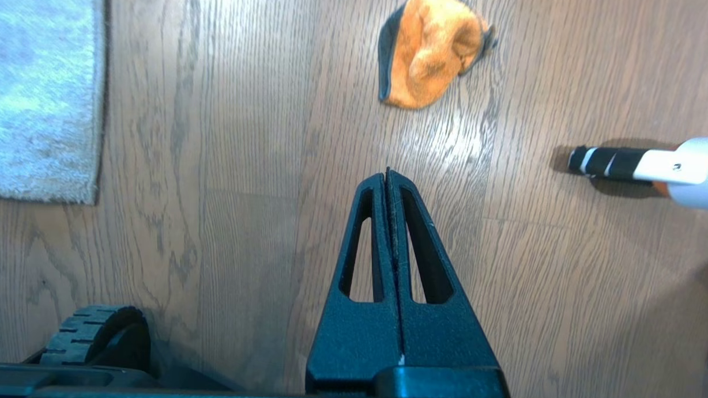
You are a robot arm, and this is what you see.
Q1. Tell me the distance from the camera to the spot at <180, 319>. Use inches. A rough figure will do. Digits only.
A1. 21

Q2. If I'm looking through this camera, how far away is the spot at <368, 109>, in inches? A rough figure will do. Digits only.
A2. 20

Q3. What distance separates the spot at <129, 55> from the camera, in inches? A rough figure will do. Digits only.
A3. 19

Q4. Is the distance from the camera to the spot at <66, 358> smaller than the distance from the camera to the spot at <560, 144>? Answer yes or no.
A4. Yes.

